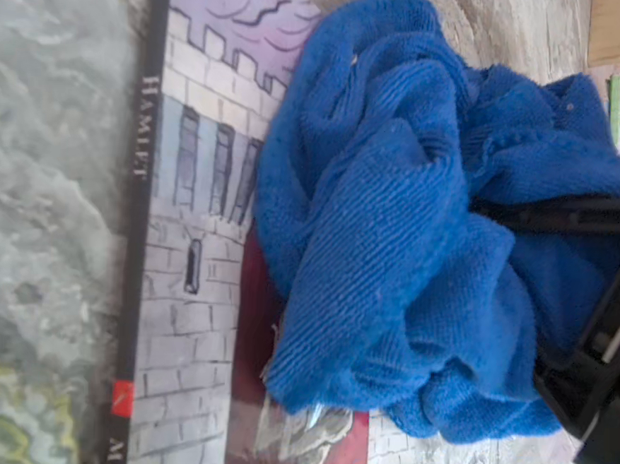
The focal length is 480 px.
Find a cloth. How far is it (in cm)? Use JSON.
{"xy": [419, 294], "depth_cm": 12.4}
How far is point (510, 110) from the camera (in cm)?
15.7
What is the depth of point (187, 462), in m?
0.12
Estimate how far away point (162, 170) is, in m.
0.11
